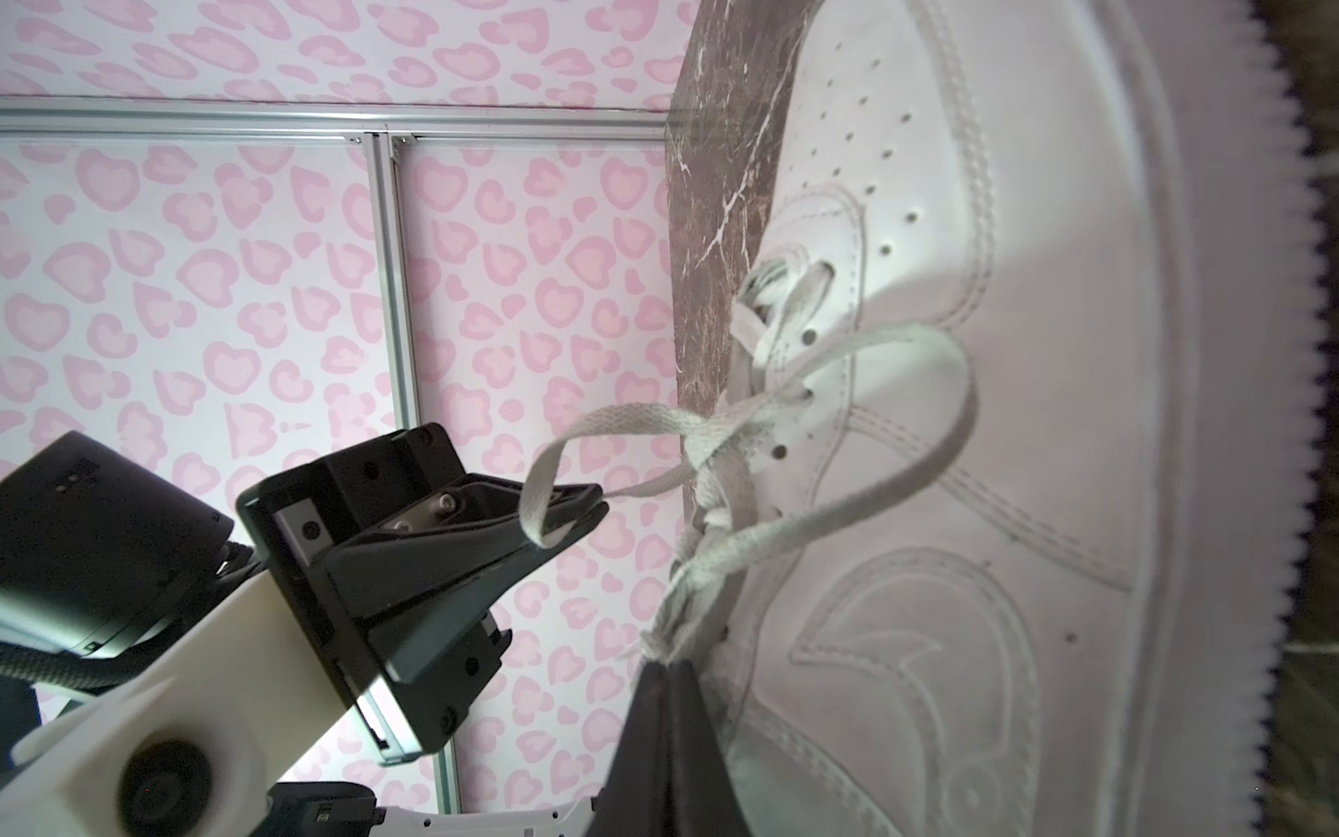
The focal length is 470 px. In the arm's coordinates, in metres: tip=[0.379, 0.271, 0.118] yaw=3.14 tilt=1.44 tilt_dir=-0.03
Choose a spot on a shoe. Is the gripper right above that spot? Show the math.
Shoe: pixel (890, 614)
Spot straight below the gripper: (729, 678)
Error right in the picture ≈ 0.007 m
Error up in the picture ≈ 0.020 m
Picture right, in the arm's axes = (cos(yaw), sin(yaw)) = (cos(3.14), sin(3.14)) = (-1.000, 0.002)
Picture up, in the arm's axes = (-sin(yaw), cos(yaw)) = (-0.002, -1.000)
Move = error right * picture right + error up * picture up = 0.007 * (-1.000, 0.002) + 0.020 * (-0.002, -1.000) = (-0.007, -0.020) m
Target = tip + move = (0.379, 0.271) + (-0.007, -0.020) = (0.372, 0.251) m
Length of the move = sqrt((-0.007)^2 + (-0.020)^2) = 0.021 m
Lined up (within 0.02 m)? 0.021 >= 0.02, so no
